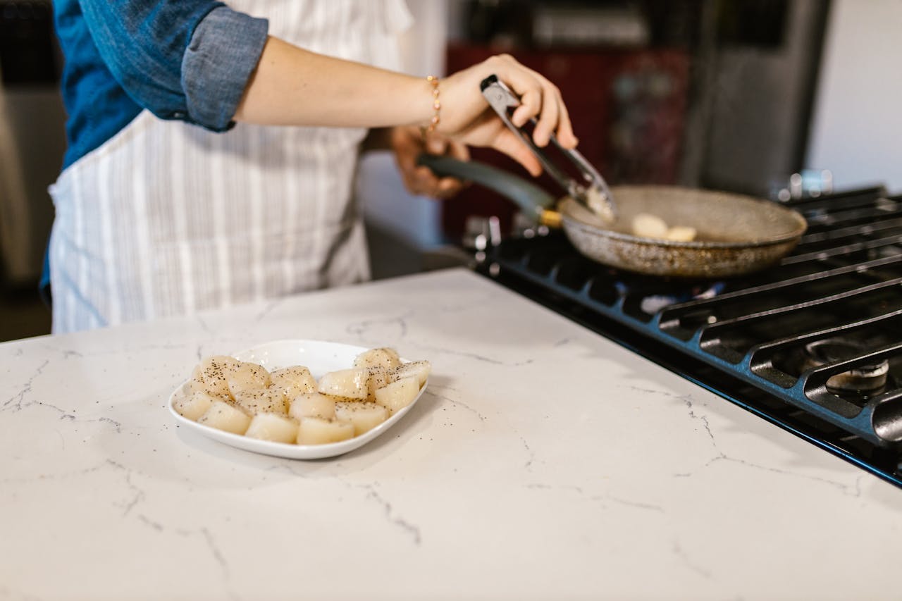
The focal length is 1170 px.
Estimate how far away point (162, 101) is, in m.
1.093
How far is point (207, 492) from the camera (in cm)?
86.1
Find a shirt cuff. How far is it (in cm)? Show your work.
Location: (220, 65)
Endpoints: (201, 125), (238, 13)
Size in pixels = sqrt((238 - 201)^2 + (125 - 13)^2) = 118 px
Actual size ≈ 10.6 cm
Depth = focal length * actual size / size in pixels = 1170 * 10.6 / 118 = 105.1 cm
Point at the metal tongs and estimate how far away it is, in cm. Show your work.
Location: (573, 189)
Endpoints: (482, 82), (615, 218)
Size in pixels = sqrt((615 - 482)^2 + (218 - 82)^2) = 190 px
Actual size ≈ 19.7 cm
Depth = focal length * actual size / size in pixels = 1170 * 19.7 / 190 = 121.3 cm
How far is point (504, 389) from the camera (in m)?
1.003
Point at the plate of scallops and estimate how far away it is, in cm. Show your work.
Location: (299, 396)
Endpoints: (168, 405), (424, 389)
Size in pixels = sqrt((424 - 168)^2 + (405 - 389)^2) = 256 px
Actual size ≈ 20.2 cm
Depth = focal length * actual size / size in pixels = 1170 * 20.2 / 256 = 92.3 cm
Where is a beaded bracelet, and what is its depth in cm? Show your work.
Location: (434, 103)
Endpoints: (434, 75), (434, 130)
Size in pixels = 130 - 75 = 55 px
Actual size ≈ 5.3 cm
Depth = focal length * actual size / size in pixels = 1170 * 5.3 / 55 = 112.7 cm
